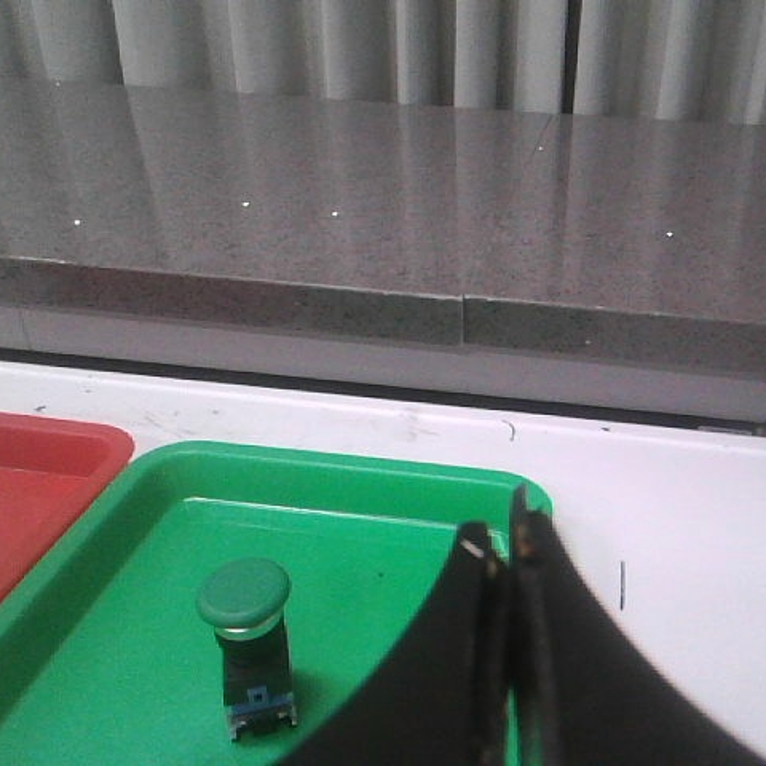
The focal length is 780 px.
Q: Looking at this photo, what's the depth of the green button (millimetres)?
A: 330 millimeters
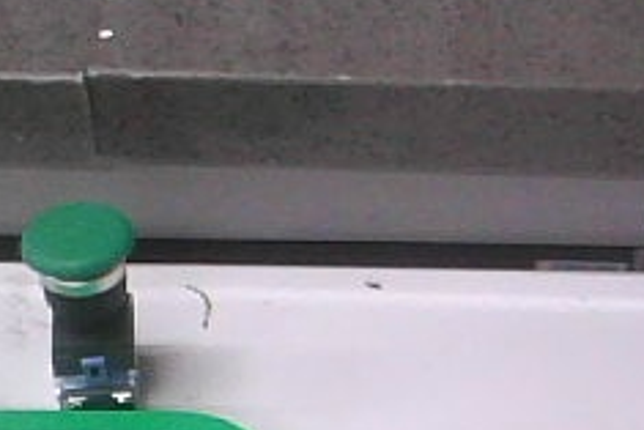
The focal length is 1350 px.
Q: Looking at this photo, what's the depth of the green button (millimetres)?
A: 457 millimeters
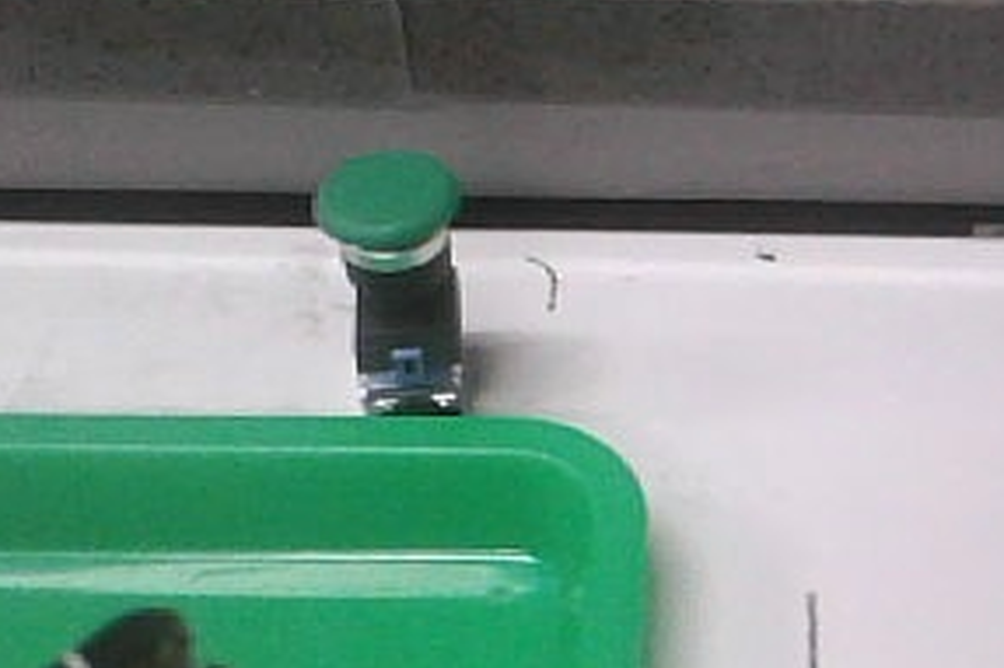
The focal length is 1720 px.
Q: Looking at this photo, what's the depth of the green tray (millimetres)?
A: 451 millimeters
